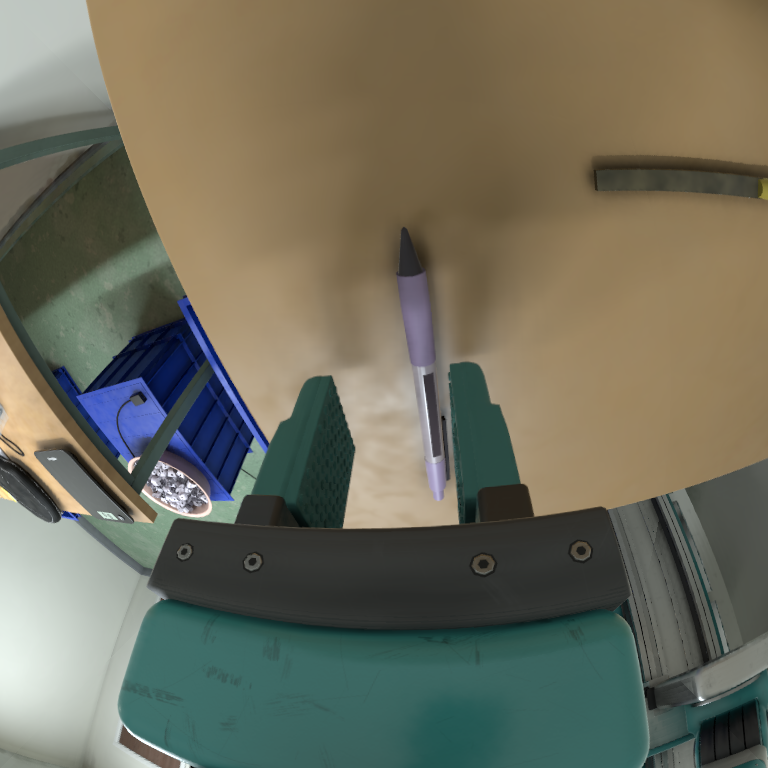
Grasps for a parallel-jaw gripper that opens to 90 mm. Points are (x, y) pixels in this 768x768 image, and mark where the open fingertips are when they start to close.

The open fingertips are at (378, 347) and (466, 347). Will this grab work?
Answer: Yes

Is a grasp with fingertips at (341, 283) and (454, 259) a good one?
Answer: No

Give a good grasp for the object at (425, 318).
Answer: [[389, 397], [465, 390]]

